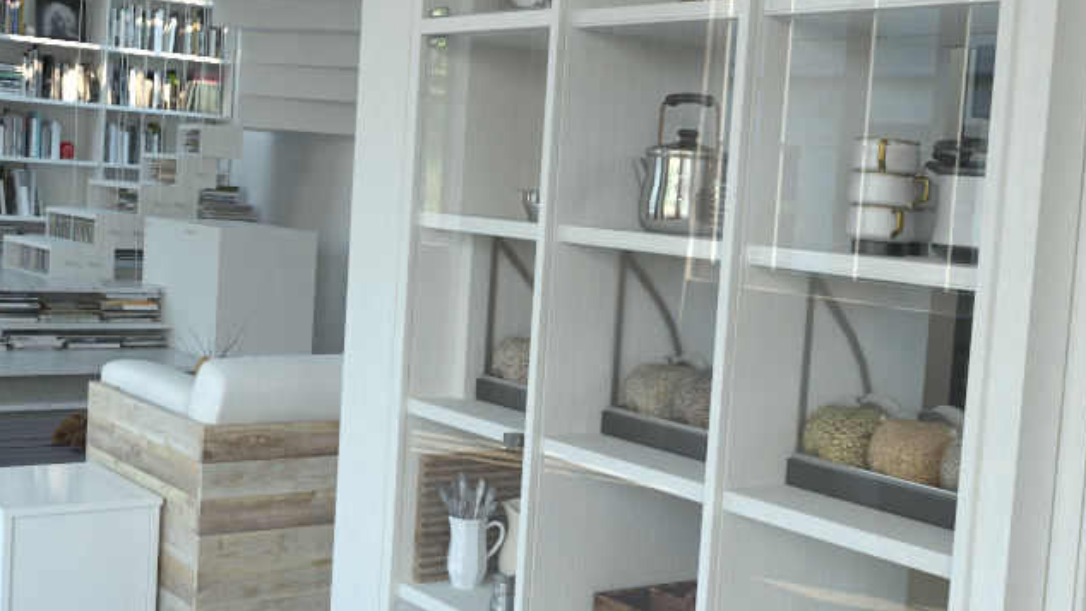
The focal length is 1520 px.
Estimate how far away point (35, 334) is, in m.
7.60
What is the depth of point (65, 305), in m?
7.79
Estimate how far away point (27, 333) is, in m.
7.59
